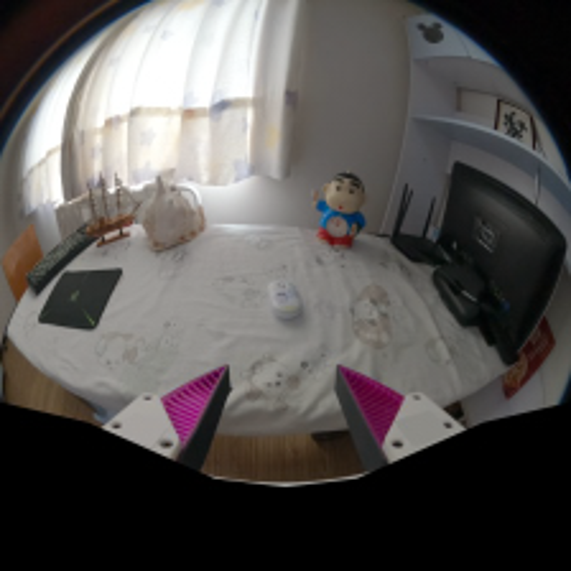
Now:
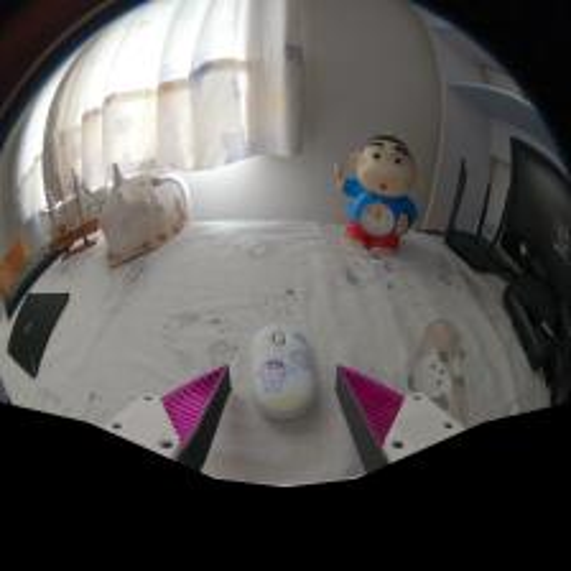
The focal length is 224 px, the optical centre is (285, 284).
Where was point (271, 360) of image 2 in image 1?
[279, 292]
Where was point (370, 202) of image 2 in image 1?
[333, 216]
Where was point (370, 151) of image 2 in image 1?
[335, 184]
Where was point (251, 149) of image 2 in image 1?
[251, 170]
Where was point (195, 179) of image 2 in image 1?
[207, 191]
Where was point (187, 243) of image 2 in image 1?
[212, 238]
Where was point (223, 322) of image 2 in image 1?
[249, 280]
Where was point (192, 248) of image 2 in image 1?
[218, 241]
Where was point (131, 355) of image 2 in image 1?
[195, 298]
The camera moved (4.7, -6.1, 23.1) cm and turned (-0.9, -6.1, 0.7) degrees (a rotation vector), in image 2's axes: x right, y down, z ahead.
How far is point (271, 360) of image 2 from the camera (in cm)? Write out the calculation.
Match in image 1: (279, 292)
Lens distortion: small
Without the rotation = (279, 292) rotated by (0.9, 6.1, -0.7) degrees = (303, 288)
Disparity in y = 288 − 360 = -72 px
Pixels from centre = 288 − 284 = 4 px
Depth = (focal length × move down − pixels from centre × move ahead) ÷ disparity = (224 × (-6.1) − 4 × 23.1) ÷ (-72) = (-1366.4 − 92.4) ÷ (-72) = -1458.8 ÷ (-72) = 20.3 cm
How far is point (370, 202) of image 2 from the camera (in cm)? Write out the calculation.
Match in image 1: (333, 216)
Lens distortion: too large to triangulate
Estimated depth ≈ 35.9 cm
